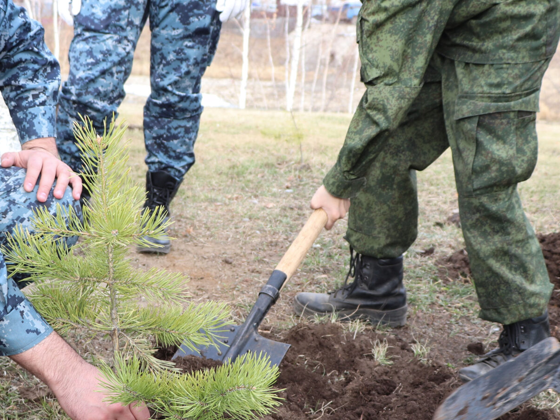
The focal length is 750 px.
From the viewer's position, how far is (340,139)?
9.66 meters

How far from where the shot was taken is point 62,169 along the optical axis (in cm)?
248

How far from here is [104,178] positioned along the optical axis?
5.84 feet

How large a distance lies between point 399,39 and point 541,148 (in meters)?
8.23

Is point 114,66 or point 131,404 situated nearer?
point 131,404

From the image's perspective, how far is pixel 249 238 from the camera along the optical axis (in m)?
4.69

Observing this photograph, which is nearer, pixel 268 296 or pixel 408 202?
pixel 268 296

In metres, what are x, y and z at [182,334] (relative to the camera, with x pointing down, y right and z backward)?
(0.32, -0.26, -1.93)

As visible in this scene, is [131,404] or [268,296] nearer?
[131,404]

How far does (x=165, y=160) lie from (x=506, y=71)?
2.16 m

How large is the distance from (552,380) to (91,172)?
1288mm

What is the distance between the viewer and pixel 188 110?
4.31 m

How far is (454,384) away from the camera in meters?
2.75

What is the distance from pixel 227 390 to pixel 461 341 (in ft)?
6.24

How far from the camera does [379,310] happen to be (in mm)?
3490

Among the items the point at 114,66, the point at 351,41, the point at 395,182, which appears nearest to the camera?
the point at 395,182

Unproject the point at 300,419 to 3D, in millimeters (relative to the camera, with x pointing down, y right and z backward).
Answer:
(687, 63, -2455)

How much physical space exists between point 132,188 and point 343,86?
82.9ft

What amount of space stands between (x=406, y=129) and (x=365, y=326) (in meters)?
0.87

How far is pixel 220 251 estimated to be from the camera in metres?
4.39

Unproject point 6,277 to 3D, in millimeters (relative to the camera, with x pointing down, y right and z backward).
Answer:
(171, -691, -1834)

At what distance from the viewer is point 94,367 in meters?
1.79

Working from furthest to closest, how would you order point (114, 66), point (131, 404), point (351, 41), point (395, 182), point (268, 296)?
1. point (351, 41)
2. point (114, 66)
3. point (395, 182)
4. point (268, 296)
5. point (131, 404)
